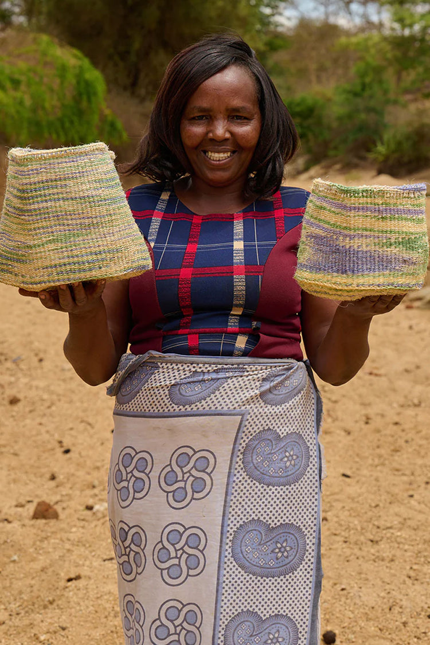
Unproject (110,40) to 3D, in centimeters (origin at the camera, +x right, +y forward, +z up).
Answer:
(-205, 1379, 552)

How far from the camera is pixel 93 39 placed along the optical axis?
45.9 feet

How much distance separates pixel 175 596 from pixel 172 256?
0.65m

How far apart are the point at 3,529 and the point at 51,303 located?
74.9 inches

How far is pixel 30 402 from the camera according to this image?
401cm

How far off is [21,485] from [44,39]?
25.1 ft

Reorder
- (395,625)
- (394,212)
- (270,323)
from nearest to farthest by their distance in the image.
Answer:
(394,212) < (270,323) < (395,625)

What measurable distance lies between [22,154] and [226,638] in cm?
96

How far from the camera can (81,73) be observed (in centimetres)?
923

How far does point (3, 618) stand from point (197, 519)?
138 cm

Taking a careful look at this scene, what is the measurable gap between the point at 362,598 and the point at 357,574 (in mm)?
138

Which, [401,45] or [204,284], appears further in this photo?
[401,45]

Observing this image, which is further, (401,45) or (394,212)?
(401,45)

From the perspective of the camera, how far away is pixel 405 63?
16.8 metres

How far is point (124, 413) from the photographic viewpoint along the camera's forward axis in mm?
1425

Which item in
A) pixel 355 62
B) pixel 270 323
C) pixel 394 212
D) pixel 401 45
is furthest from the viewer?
pixel 355 62

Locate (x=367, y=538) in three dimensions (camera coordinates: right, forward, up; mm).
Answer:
(606, 2807, -858)

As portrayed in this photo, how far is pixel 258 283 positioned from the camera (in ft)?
4.49

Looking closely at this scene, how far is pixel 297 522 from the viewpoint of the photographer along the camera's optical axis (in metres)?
1.37

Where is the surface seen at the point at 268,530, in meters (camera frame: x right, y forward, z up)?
(0.10, 1.34, -0.40)

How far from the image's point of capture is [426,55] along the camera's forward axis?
16.5 m

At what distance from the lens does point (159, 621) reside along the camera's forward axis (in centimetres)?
134

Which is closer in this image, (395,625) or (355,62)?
(395,625)
